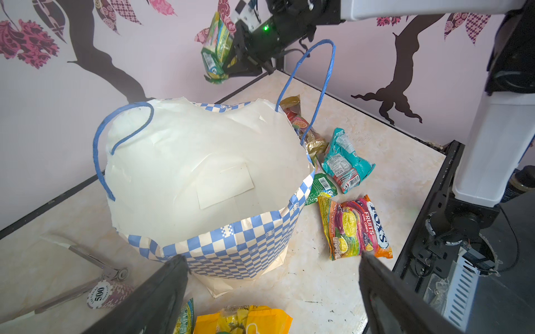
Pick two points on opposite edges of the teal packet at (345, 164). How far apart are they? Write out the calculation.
Physical span ~ 12.5 cm
Edge pixels: (329, 146), (361, 181)
Apparent span = sqrt((361 - 329)**2 + (181 - 146)**2) = 47 px
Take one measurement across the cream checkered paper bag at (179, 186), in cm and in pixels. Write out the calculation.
Physical span ~ 26.3 cm
Edge pixels: (103, 185), (309, 190)
Apparent span = sqrt((309 - 103)**2 + (190 - 185)**2) = 206 px
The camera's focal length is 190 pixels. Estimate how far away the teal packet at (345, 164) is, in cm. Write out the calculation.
Distance from the camera = focal length * physical span / apparent span = 190 * 12.5 / 47 = 50.5 cm
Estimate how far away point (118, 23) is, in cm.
45.2
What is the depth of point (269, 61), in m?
0.389
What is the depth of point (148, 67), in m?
0.545
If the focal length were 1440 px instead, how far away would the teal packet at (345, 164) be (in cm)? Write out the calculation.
Distance from the camera = focal length * physical span / apparent span = 1440 * 12.5 / 47 = 383.0 cm
